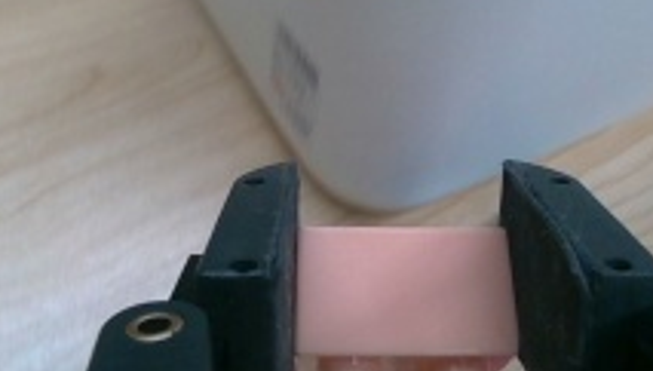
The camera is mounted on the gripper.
Question: how far away is pixel x=421, y=259 from the camera in this shot
Answer: 0.100 m

Question: Range to pixel x=308, y=148?
Answer: 0.218 m

Question: What's the depth to pixel x=93, y=259?
Answer: 0.214 m

